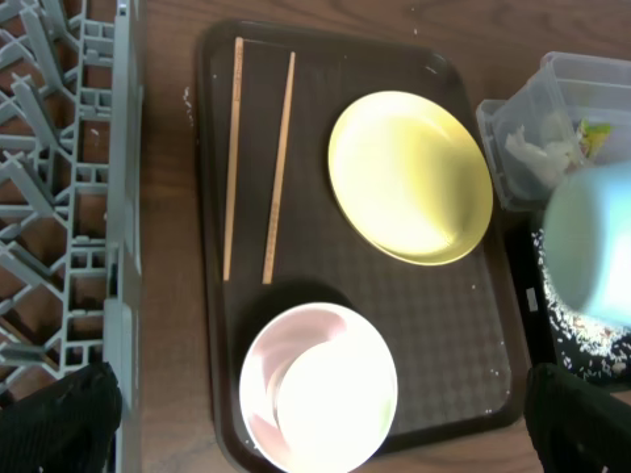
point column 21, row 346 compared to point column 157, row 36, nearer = point column 21, row 346
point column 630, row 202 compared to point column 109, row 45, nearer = point column 630, row 202
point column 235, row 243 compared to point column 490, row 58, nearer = point column 235, row 243
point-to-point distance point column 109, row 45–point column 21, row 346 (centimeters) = 24.9
